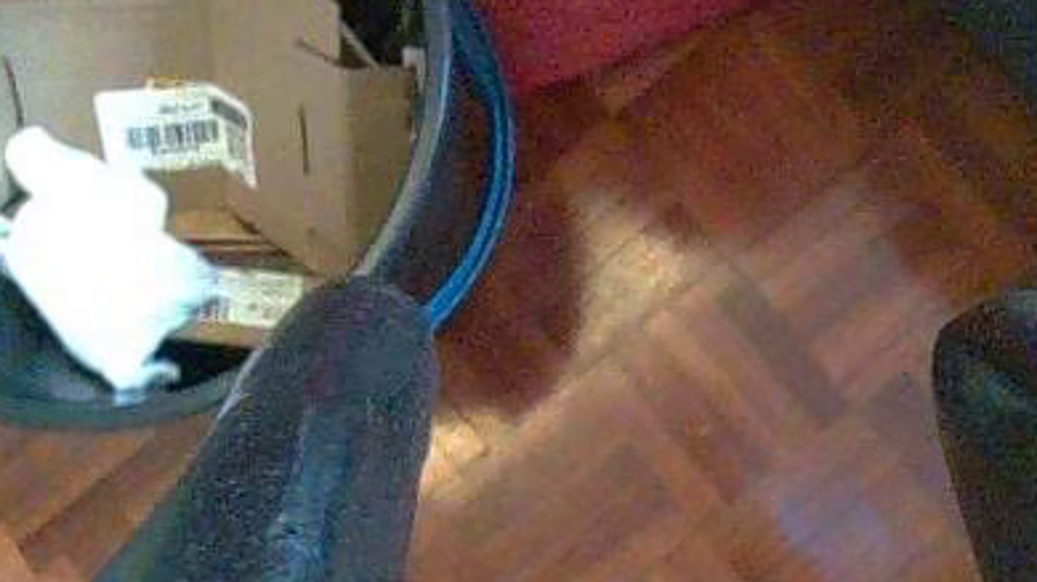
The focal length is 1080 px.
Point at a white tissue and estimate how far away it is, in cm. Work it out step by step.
Pixel: (113, 285)
Opposite edges: (34, 307), (148, 180)
Apparent size = √((148 - 34)² + (307 - 180)²) = 171 px
Real size ≈ 8.4 cm
Depth = focal length × real size / apparent size = 1080 × 8.4 / 171 = 53.1 cm
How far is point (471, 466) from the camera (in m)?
0.69
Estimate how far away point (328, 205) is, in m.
0.56
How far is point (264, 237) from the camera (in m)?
0.61
